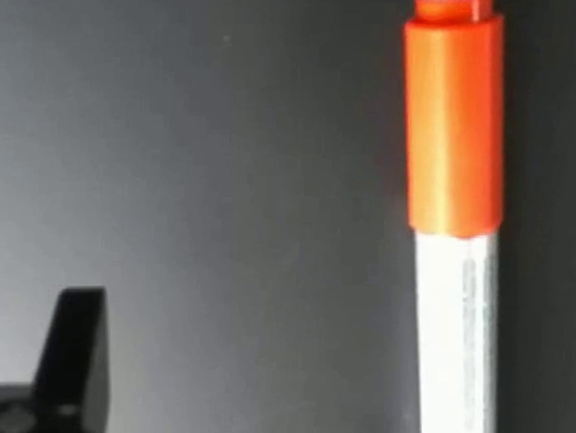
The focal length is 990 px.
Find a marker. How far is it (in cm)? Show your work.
Position in the image: (456, 23)
Endpoints: (417, 265), (495, 265)
Apparent size = 495 − 417 = 78 px
Actual size ≈ 1.6 cm
Depth = focal length × actual size / apparent size = 990 × 1.6 / 78 = 20.3 cm
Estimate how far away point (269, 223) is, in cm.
22.2
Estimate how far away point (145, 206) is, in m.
0.220
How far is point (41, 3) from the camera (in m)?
0.205
